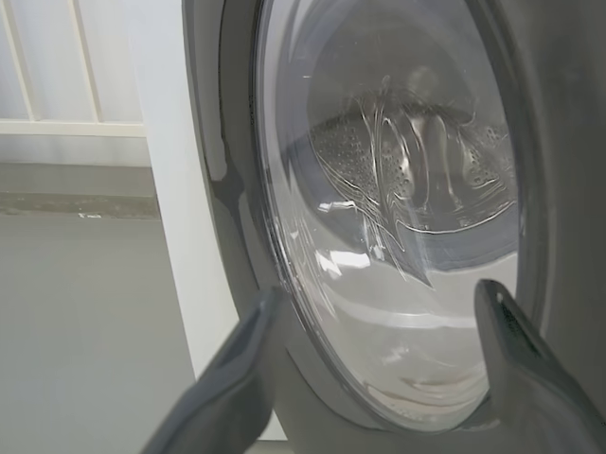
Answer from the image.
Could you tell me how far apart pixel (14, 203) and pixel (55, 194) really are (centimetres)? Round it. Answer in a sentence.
It's about 12cm.
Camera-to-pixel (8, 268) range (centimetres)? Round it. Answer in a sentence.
Its depth is about 117cm.
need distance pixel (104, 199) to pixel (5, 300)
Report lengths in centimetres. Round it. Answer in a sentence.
I'd say 39cm.
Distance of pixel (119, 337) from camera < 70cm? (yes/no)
No.
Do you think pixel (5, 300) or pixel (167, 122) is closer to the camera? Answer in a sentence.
Pretty sure it's pixel (167, 122).
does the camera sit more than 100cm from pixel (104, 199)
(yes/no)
Yes.
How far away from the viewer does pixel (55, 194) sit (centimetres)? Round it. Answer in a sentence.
That's 139cm.
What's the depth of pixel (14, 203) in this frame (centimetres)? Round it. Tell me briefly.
142cm.
